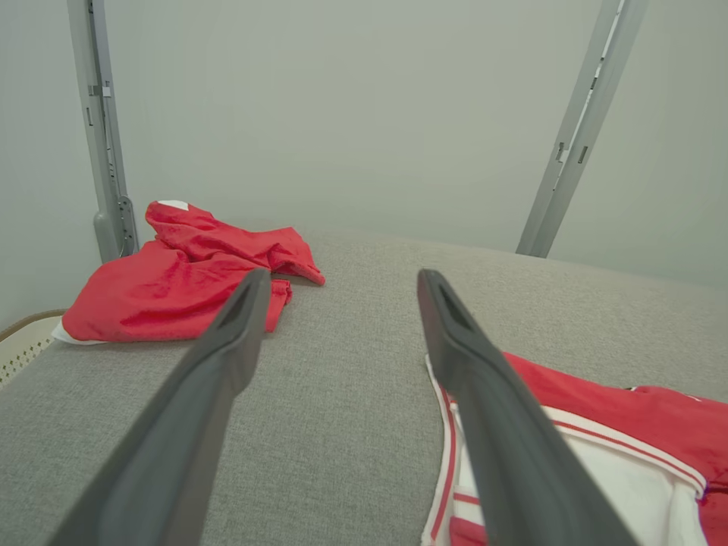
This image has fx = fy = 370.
Prompt: Which is nearest the camera out of pixel x=433, y=263 and pixel x=409, y=85?
Response: pixel x=433, y=263

Prompt: Compared with pixel x=530, y=354, is pixel x=29, y=293 closer to the camera?
Response: no

Prompt: Could you figure out which of pixel x=243, y=128 and pixel x=268, y=444 is farther away?
Response: pixel x=243, y=128

Prompt: Can you tell how far pixel x=256, y=95 is from the camera? Report lengths in millimeters. Number only.
Response: 754

